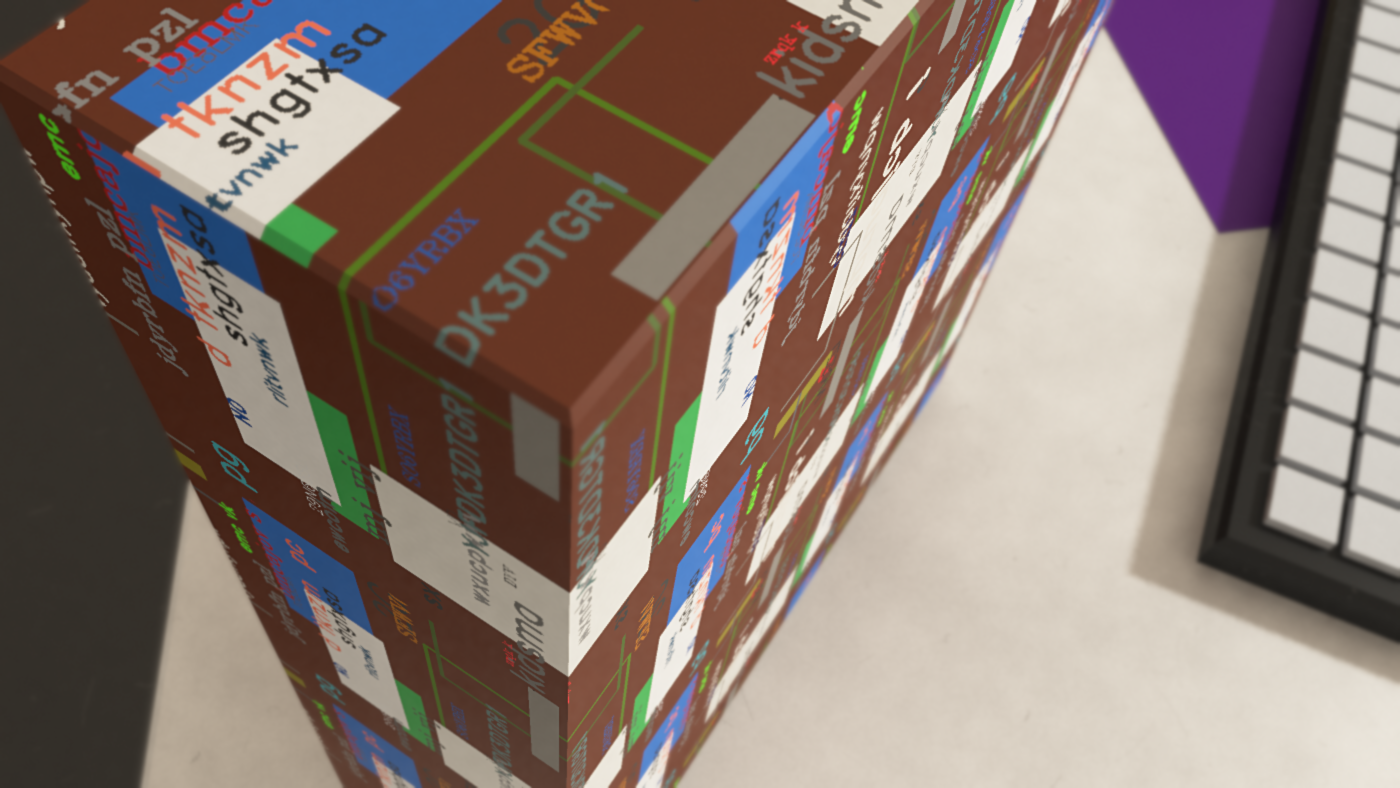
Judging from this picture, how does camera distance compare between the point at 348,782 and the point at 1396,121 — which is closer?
the point at 348,782

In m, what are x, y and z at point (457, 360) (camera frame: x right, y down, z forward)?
(-0.016, -0.002, 0.083)

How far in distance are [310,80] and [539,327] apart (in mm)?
28

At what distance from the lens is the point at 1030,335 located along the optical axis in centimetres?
34.4

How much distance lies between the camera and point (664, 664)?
16.6 centimetres

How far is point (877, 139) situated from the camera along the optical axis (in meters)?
0.116

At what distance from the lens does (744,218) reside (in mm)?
92

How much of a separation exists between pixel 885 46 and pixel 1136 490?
24.3cm

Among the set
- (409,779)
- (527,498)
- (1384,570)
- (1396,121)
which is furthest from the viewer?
(1396,121)

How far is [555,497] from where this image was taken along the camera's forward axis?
0.090m

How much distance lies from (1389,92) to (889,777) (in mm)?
268

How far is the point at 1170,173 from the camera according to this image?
38.3cm

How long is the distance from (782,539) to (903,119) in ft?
0.330

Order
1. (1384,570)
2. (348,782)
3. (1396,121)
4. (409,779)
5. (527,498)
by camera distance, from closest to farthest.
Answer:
(527,498) → (409,779) → (348,782) → (1384,570) → (1396,121)

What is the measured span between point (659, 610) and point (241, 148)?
0.072m

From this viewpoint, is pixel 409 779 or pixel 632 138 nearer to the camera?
pixel 632 138

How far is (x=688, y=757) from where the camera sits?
0.846 feet

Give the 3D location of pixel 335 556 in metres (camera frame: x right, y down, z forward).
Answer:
(-0.038, 0.017, 0.133)

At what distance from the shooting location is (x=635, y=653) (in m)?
0.143

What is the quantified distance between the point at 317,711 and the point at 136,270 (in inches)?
4.62

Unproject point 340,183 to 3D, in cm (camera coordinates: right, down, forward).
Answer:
(-2.5, -1.5, 8.9)

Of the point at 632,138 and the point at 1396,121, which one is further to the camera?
the point at 1396,121

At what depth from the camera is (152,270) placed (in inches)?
4.05
